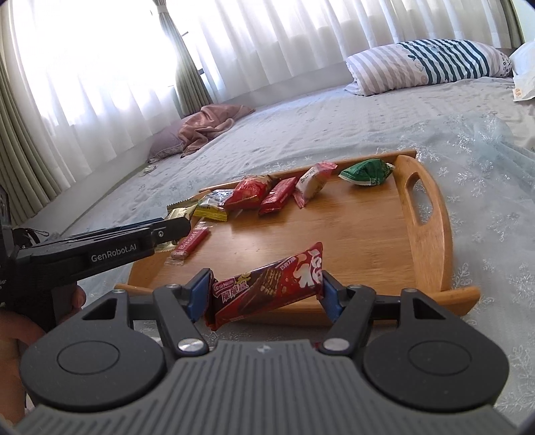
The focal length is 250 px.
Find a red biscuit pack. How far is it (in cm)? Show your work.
Position in the image: (290, 280)
Edge pixels: (258, 268), (274, 309)
Size in pixels = sqrt((274 - 258)^2 + (309 - 268)^2) = 44 px
Real size: about 2.3 cm
Distance from the camera = focal length * real size / size in pixels = 250 * 2.3 / 44 = 13.1 cm
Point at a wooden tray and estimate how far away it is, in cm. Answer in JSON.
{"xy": [378, 243], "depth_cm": 21.2}
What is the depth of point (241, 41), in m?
1.38
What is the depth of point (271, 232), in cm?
29.3
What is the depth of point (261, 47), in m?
1.36
